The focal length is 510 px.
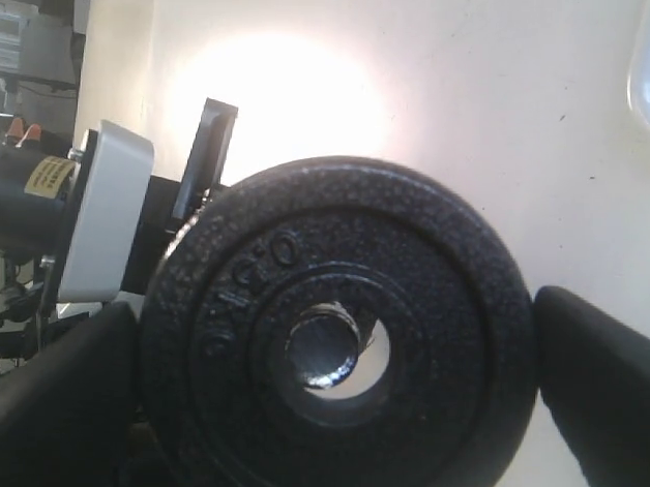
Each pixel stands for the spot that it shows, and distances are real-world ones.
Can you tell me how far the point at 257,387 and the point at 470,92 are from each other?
219 mm

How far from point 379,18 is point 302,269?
0.29m

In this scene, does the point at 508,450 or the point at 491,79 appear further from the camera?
the point at 491,79

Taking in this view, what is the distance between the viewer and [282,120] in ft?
1.45

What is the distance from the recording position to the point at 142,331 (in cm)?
9.6

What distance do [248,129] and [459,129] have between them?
27.5 centimetres

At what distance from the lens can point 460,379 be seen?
99mm

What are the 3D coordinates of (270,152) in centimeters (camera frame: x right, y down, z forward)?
(-4.9, -8.2, 45.6)

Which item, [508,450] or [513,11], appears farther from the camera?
[513,11]

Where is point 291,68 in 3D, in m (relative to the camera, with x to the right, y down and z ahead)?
(-0.029, -0.151, 0.435)

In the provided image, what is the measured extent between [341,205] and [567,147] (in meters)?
0.16

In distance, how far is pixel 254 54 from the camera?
0.50 metres

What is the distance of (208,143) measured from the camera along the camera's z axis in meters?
0.34

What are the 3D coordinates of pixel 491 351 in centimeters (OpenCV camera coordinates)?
(3.2, 2.1, 9.9)

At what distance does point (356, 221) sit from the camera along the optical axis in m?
0.10

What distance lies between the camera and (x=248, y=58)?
1.676 ft

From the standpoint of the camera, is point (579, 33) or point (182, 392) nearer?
point (182, 392)

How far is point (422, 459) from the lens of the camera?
0.324 feet

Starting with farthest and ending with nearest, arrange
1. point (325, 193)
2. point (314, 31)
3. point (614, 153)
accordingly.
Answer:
point (314, 31) > point (614, 153) > point (325, 193)

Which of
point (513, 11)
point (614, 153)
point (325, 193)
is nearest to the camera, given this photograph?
point (325, 193)

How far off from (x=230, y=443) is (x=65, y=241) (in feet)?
0.56

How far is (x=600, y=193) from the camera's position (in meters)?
0.21
